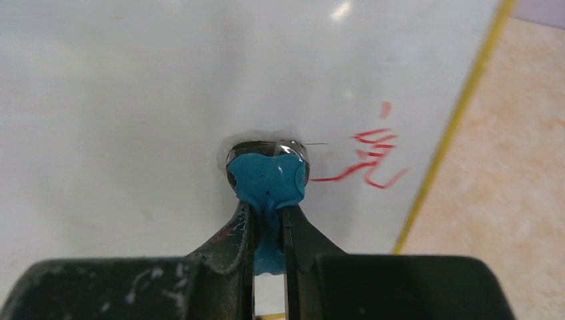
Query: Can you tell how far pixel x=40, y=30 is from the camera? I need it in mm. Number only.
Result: 95
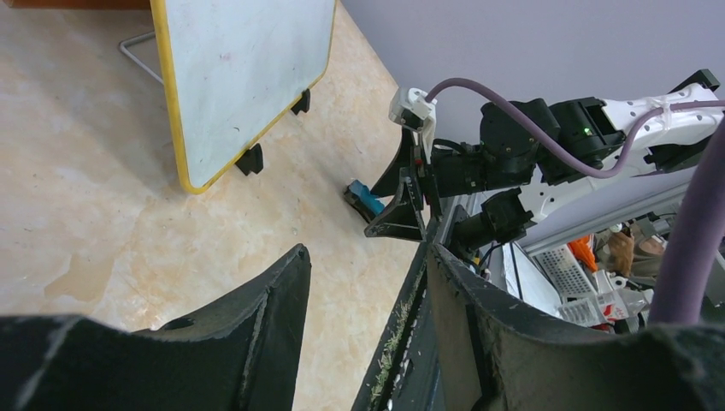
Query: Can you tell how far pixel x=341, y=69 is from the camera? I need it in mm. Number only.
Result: 703
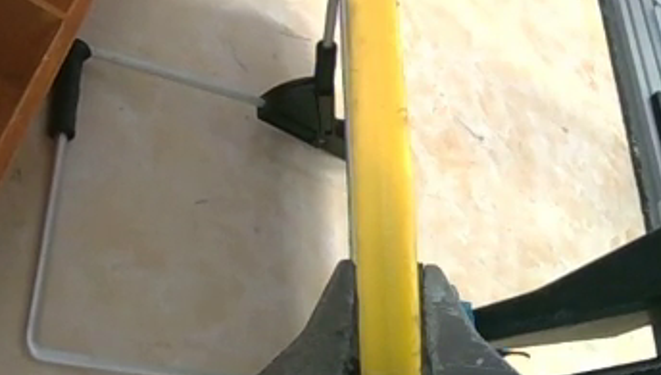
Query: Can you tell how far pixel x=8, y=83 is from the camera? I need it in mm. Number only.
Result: 344
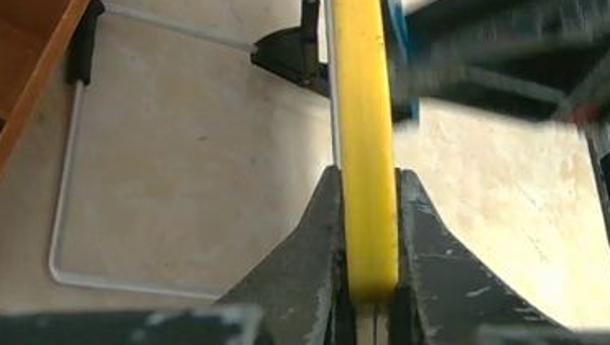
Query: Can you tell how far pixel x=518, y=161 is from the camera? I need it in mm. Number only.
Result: 551
